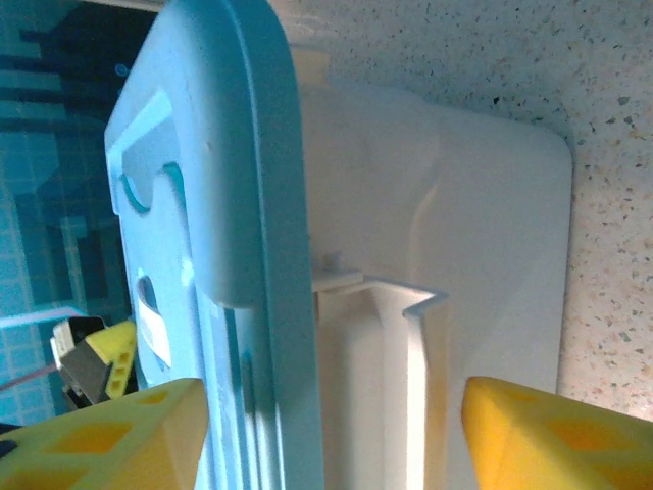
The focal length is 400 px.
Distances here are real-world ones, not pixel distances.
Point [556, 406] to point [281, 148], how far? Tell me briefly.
Best guess: 0.070 m.
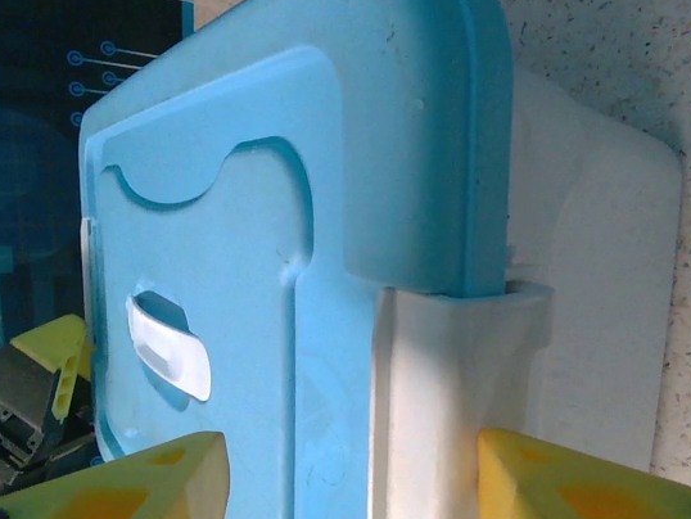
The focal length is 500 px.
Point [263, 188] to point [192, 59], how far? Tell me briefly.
Best guess: 0.073 m.
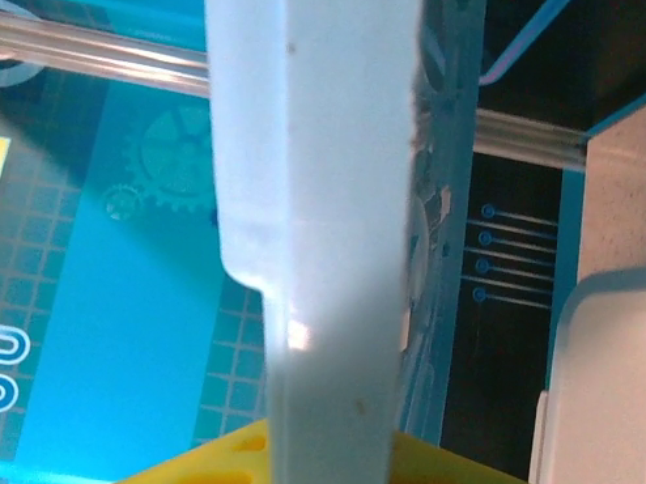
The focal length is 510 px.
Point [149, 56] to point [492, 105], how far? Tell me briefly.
Best guess: 0.432 m.
